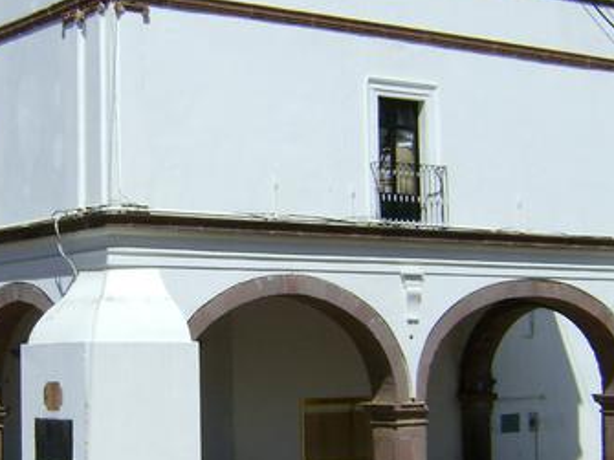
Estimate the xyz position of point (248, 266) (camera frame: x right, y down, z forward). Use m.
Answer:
(-0.65, 0.41, 15.81)

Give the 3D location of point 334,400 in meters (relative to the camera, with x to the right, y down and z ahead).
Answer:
(0.38, 2.41, 20.13)

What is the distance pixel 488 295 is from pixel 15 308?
5907mm

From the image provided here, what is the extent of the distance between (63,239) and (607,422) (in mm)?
8382

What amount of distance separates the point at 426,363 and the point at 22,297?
193 inches

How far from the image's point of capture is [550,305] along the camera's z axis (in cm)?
1910

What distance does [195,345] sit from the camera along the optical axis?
14.7 m

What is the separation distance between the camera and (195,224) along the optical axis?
1527 cm

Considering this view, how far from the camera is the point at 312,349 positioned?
2007cm

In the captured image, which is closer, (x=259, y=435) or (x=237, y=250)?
(x=237, y=250)

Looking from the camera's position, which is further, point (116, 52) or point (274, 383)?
point (274, 383)

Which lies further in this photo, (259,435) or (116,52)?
(259,435)

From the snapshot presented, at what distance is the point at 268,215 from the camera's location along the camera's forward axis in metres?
16.1

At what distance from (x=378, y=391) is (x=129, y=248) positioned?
390 centimetres

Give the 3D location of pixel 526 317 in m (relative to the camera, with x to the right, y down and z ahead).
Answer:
(3.52, 1.42, 23.21)

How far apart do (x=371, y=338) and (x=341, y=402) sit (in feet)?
11.5

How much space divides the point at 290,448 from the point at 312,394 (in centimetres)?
82

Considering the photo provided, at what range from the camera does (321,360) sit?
66.1ft

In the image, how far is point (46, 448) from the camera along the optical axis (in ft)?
47.2

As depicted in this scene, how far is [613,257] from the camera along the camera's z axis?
19.6 meters

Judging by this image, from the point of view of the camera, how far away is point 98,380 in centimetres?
1386
